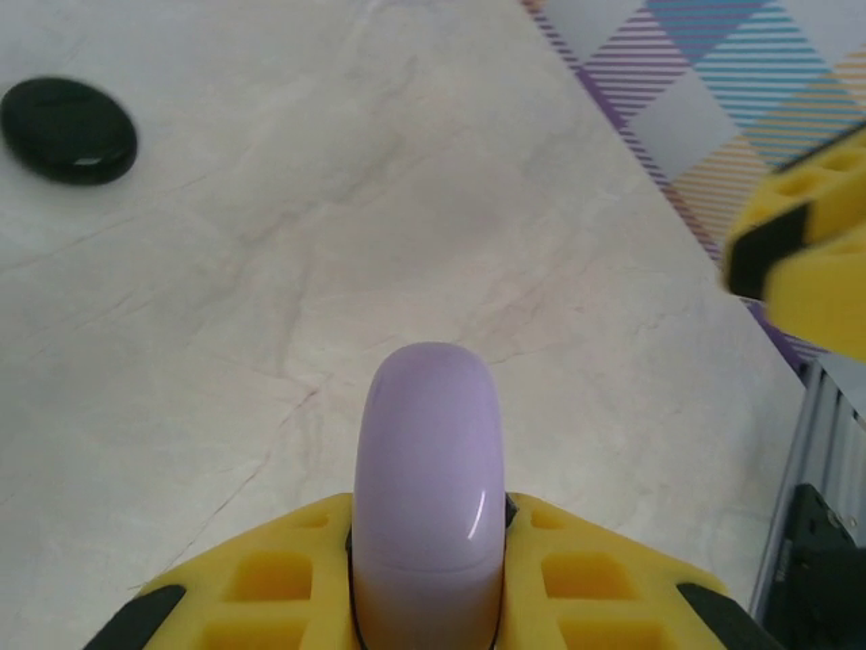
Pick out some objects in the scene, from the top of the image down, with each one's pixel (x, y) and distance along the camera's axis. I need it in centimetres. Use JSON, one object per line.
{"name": "colorful patterned cloth", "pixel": [709, 96], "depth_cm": 57.3}
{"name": "black oval object", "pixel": [66, 130], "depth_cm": 21.6}

